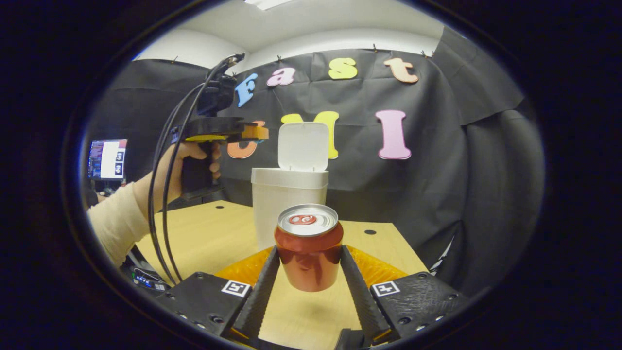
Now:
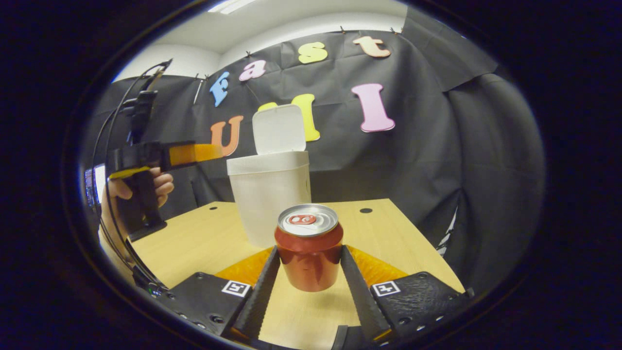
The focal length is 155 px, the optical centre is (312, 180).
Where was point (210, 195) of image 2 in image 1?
[218, 195]
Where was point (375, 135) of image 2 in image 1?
[391, 162]
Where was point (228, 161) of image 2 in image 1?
[253, 169]
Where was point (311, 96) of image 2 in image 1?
[335, 114]
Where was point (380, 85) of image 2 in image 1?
[403, 113]
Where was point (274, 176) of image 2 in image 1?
[297, 193]
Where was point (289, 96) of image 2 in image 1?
[314, 110]
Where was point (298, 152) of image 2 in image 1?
[323, 174]
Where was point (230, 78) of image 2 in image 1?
[258, 80]
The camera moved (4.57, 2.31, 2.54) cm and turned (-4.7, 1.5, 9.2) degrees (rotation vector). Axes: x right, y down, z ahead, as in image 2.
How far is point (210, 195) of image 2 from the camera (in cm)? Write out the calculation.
Same point in image 1: (218, 195)
Lens distortion: too large to triangulate
Estimated depth ≈ 101.8 cm
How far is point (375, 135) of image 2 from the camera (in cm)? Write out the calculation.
Same point in image 1: (391, 162)
Lens distortion: too large to triangulate
Estimated depth ≈ 65.9 cm
